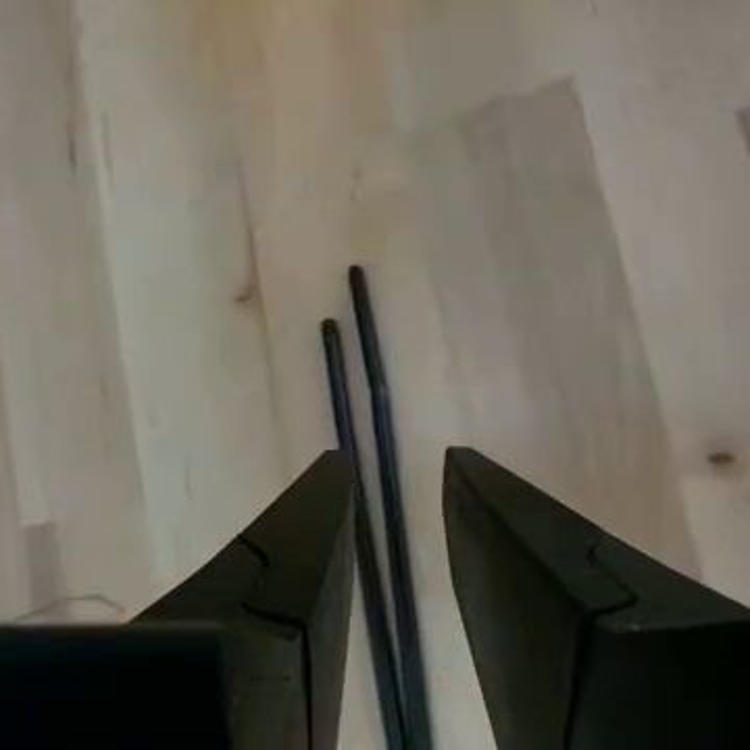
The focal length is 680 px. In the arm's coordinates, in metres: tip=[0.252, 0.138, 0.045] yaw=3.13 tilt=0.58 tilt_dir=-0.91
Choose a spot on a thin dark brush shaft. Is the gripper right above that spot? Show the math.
Thin dark brush shaft: pixel (384, 436)
Where the gripper would land: (481, 472)
Offset right in the image ~ -0.023 m
Offset up in the image ~ 0.009 m
Image right, in the arm's axes = (cos(yaw), sin(yaw)) = (cos(3.13), sin(3.13)) = (-1.000, 0.012)
Image up, in the arm's axes = (-sin(yaw), cos(yaw)) = (-0.012, -1.000)
Move = offset right * image right + offset up * image up = -0.023 * (-1.000, 0.012) + 0.009 * (-0.012, -1.000) = (0.023, -0.009) m
Goal = tip + move = (0.252, 0.138) + (0.023, -0.009) = (0.275, 0.129) m
Distance to move = sqrt(0.023**2 + (-0.009)**2) = 0.025 m
Lined up (within 0.02 m)? 0.025 >= 0.02, so no
